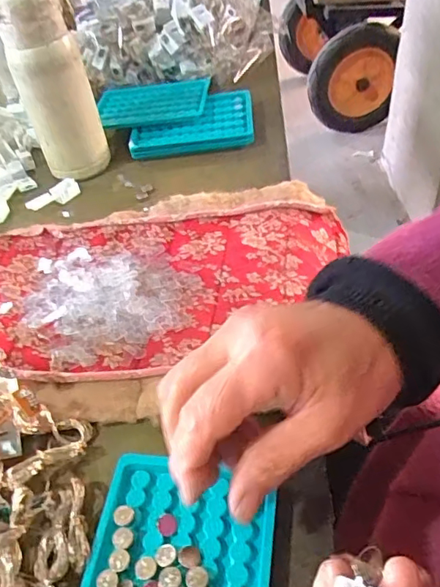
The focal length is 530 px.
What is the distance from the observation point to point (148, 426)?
0.34 meters

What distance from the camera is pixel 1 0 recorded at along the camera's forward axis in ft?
1.54

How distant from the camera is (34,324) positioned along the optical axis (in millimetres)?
407

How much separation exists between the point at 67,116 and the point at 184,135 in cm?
12.3

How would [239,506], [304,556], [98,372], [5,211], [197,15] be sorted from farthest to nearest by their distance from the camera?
[197,15] → [5,211] → [98,372] → [304,556] → [239,506]

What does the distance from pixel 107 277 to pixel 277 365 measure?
0.786ft

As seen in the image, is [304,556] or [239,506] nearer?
[239,506]

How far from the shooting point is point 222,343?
0.813 feet

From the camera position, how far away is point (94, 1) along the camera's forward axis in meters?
0.75

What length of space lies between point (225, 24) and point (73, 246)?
0.33 meters

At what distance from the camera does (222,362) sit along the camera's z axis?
0.24 meters

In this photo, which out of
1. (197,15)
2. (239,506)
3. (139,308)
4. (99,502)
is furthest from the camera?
(197,15)

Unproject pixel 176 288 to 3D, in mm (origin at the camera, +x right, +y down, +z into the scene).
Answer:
(-35, -3, 417)

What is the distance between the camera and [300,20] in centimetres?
201.6

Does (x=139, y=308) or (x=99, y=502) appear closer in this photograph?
(x=99, y=502)

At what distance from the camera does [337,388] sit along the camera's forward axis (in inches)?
9.16

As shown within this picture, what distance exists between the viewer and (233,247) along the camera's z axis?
0.45 m

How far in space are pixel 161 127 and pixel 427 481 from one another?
1.440 ft

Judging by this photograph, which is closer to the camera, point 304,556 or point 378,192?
point 304,556

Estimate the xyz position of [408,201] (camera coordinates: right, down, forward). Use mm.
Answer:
(498, -239, 1450)

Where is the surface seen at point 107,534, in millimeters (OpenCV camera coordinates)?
(-61, 132, 275)

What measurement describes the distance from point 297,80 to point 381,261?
2116 mm

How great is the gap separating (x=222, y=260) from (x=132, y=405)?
0.486ft
